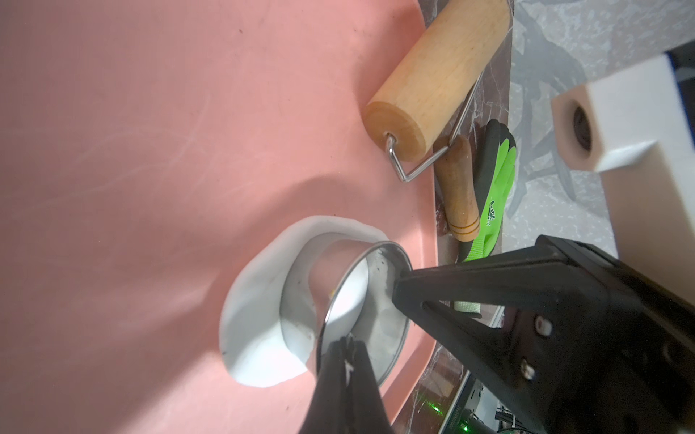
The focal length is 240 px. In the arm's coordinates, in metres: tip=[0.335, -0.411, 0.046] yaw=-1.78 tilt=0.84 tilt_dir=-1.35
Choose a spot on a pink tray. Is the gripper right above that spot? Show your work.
Pink tray: pixel (182, 131)
Spot straight below the gripper: (292, 316)
Offset right in the picture: about -0.041 m
Offset up in the picture: about 0.078 m
Picture right, in the arm's axes = (cos(yaw), sin(yaw)) = (cos(-1.78), sin(-1.78)) = (-0.208, -0.978)
Picture up, in the arm's axes = (-sin(yaw), cos(yaw)) = (0.978, -0.208)
Move = offset right * picture right + offset up * picture up = -0.041 * (-0.208, -0.978) + 0.078 * (0.978, -0.208) = (0.085, 0.024) m
Target = tip + move = (0.335, -0.411) + (0.085, 0.024) = (0.420, -0.387) m
Length of the move = sqrt(0.085^2 + 0.024^2) = 0.088 m
Lined up (within 0.02 m)? 0.088 >= 0.02, so no
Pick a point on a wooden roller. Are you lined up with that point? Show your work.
Wooden roller: pixel (413, 104)
Spot straight below the gripper: (292, 316)
Offset right in the picture: about 0.046 m
Offset up in the picture: about 0.095 m
Picture right, in the arm's axes = (cos(yaw), sin(yaw)) = (cos(-1.78), sin(-1.78)) = (-0.208, -0.978)
Picture up, in the arm's axes = (-sin(yaw), cos(yaw)) = (0.978, -0.208)
Move = offset right * picture right + offset up * picture up = 0.046 * (-0.208, -0.978) + 0.095 * (0.978, -0.208) = (0.083, -0.065) m
Target = tip + move = (0.335, -0.411) + (0.083, -0.065) = (0.418, -0.476) m
Length of the move = sqrt(0.083^2 + (-0.065)^2) = 0.105 m
Lined up (within 0.02 m)? 0.105 >= 0.02, so no
